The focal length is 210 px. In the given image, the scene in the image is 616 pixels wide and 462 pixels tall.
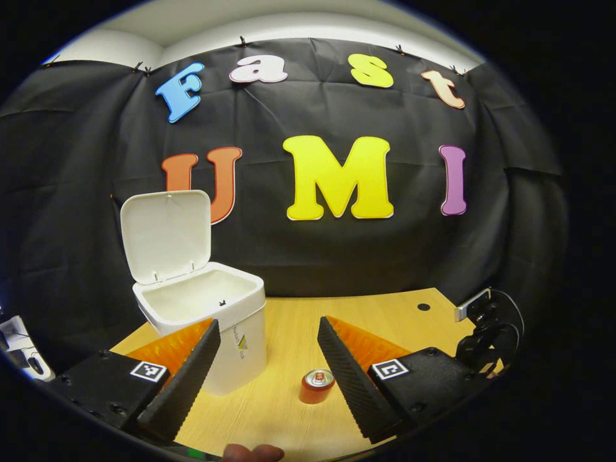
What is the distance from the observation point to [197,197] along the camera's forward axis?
35.1 cm

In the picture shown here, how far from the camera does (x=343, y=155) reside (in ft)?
1.989

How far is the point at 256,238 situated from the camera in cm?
63.9

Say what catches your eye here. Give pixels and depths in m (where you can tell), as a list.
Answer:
- white garbage bin (213, 314)
- cable (523, 331)
- red pop can (317, 385): 0.260 m

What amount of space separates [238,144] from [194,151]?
16.4cm

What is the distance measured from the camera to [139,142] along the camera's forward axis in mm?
539

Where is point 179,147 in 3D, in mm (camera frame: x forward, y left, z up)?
(577, 448, 354)

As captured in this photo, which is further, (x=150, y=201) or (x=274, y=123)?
(x=274, y=123)

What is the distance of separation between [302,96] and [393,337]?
2.985 ft

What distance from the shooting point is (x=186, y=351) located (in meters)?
0.077

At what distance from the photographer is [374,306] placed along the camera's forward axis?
0.661 metres

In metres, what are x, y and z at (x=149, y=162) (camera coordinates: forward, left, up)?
(0.569, 0.591, 0.314)

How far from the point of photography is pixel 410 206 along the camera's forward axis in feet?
2.071

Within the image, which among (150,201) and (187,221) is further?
(187,221)

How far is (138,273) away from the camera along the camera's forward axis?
0.874 feet

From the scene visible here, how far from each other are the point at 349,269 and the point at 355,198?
0.885 ft

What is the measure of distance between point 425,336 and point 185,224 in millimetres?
724

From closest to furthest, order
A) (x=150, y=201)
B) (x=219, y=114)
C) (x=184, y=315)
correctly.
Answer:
(x=150, y=201) → (x=184, y=315) → (x=219, y=114)
